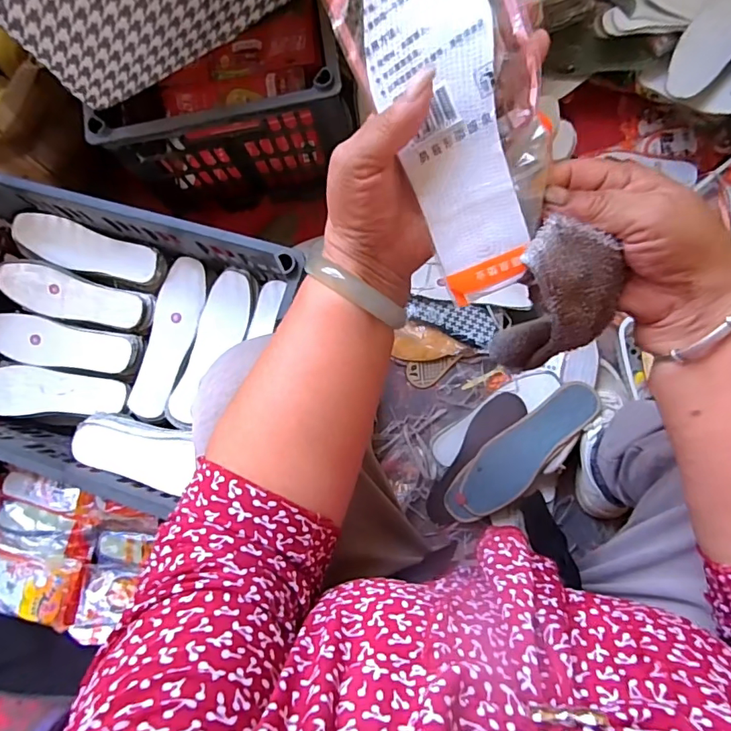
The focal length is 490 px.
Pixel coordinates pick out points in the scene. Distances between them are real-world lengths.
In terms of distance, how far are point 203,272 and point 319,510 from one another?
51.2cm

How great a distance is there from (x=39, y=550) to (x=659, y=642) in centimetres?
91.0

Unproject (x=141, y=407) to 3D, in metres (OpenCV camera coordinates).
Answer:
(-0.325, 0.061, 0.690)

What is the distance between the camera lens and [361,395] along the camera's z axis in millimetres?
300

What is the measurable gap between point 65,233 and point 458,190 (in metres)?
0.66

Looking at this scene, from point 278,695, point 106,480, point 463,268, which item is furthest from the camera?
point 106,480

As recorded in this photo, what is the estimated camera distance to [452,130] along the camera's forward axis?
0.27m

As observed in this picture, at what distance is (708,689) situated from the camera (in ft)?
0.75

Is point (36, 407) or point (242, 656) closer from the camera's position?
point (242, 656)

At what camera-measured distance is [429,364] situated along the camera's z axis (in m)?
0.82

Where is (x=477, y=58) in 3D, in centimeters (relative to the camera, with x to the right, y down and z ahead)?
(5.5, -15.2, 24.9)

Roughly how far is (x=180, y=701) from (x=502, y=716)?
13.2 cm

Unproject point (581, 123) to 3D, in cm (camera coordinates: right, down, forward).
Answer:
(36.8, -41.5, 86.6)

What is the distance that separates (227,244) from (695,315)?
0.51 metres

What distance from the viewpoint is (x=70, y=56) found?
0.54m

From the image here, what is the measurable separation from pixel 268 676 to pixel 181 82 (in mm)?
921

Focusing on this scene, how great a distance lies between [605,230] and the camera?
10.78 inches

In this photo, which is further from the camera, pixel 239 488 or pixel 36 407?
pixel 36 407

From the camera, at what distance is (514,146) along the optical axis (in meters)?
0.26

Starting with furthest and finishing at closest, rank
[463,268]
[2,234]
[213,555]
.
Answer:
[2,234] > [463,268] > [213,555]

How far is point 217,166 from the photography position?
2.502 feet

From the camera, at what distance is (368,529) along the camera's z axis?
1.376 feet

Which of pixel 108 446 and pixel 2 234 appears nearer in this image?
pixel 108 446
